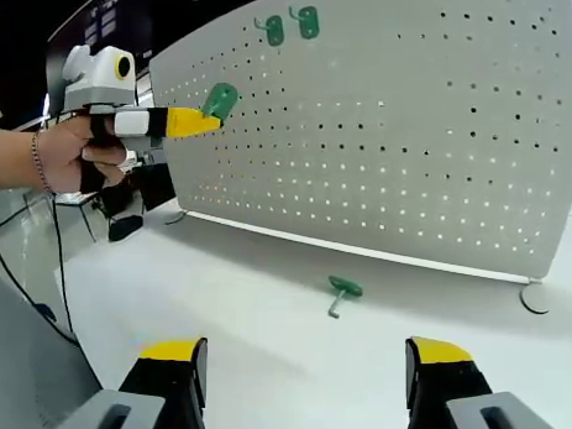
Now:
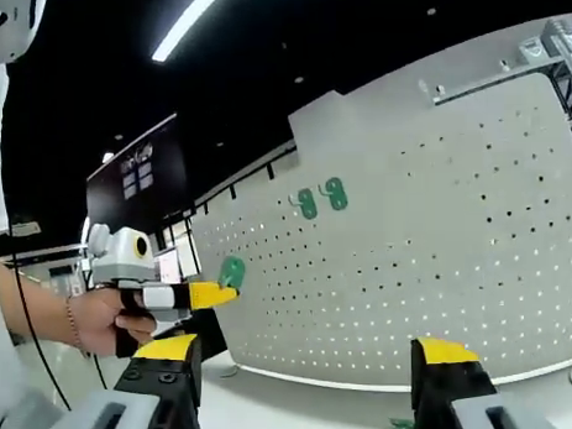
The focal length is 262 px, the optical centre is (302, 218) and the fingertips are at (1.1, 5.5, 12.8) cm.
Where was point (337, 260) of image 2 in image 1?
[300, 107]
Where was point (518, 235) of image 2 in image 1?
[499, 139]
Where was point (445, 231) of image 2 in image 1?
[421, 101]
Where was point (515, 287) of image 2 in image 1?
[484, 189]
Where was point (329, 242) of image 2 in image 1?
[292, 79]
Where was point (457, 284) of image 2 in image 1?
[423, 165]
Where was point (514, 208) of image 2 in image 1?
[502, 110]
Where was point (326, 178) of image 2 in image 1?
[301, 6]
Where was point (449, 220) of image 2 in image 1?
[428, 91]
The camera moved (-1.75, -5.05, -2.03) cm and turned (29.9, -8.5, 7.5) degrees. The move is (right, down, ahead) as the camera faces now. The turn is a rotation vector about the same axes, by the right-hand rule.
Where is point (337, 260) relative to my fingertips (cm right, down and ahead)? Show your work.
Same point in image 1: (300, 107)
Lens distortion: too large to triangulate
Estimated depth ≈ 36.3 cm
Right of the camera ≈ 5.0 cm
Down from the camera ≈ 5.9 cm
From the fingertips = (right, down, depth) - fingertips = (5.0, 5.9, 36.3) - (1.1, 5.5, 12.8) = (3.9, 0.4, 23.5) cm
If I closed now, would that point be between the fingertips? no
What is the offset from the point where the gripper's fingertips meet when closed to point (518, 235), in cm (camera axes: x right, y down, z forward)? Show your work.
Same point in image 1: (499, 139)
Lens distortion: too large to triangulate
Estimated depth ≈ 21.9 cm
Right of the camera ≈ 24.2 cm
Down from the camera ≈ 2.0 cm
From the fingertips = (right, down, depth) - fingertips = (24.2, 2.0, 21.9) - (1.1, 5.5, 12.8) = (23.1, -3.5, 9.1) cm
If I closed now, would that point be between the fingertips? no
